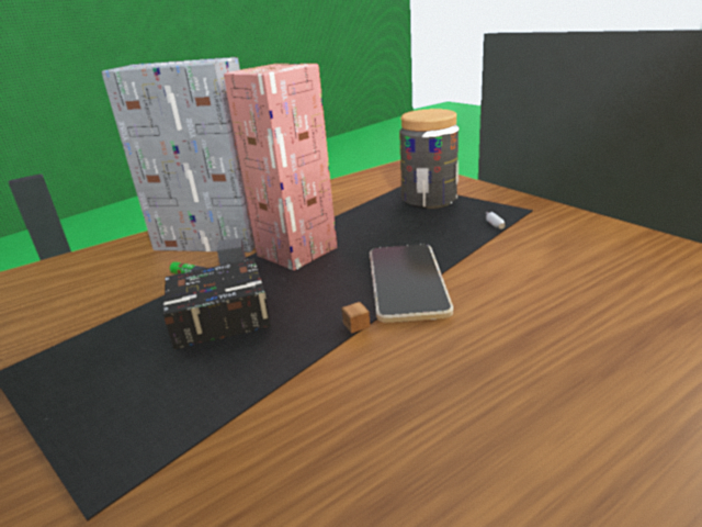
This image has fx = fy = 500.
Along the camera's viewing axis, the jar at pixel (429, 158) is 663 mm out.
Along the camera's viewing axis, the point at (489, 413) is 353 mm out.
Judging by eye, the point at (493, 105) is 998 mm from the camera.
In this photo, of the point at (192, 144) and the box at pixel (214, 303), the more distant one is the point at (192, 144).
The phone at pixel (408, 284) and the block at pixel (355, 317) are 84 mm apart.
